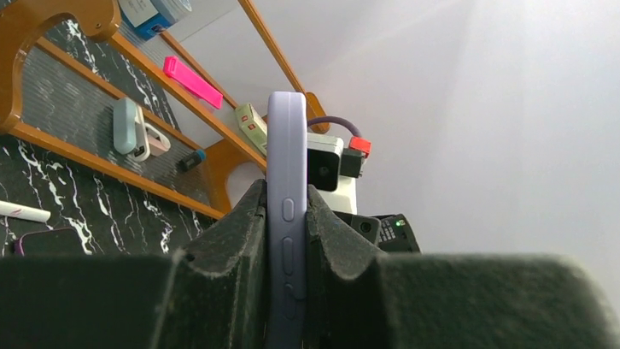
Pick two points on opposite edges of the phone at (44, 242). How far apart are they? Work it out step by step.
Actual span ≈ 7.0 cm
Opposite edges: (14, 243), (80, 241)
Apparent span = √((80 − 14)² + (243 − 241)²) = 66 px
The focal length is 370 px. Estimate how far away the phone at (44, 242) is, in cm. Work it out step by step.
Distance = focal length × actual span ÷ apparent span = 370 × 7.0 ÷ 66 = 39.2 cm
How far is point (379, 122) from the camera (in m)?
0.796
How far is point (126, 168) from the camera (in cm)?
55.8
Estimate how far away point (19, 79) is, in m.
0.396
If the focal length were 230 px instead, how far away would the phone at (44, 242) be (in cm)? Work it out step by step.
Distance = focal length × actual span ÷ apparent span = 230 × 7.0 ÷ 66 = 24.4 cm
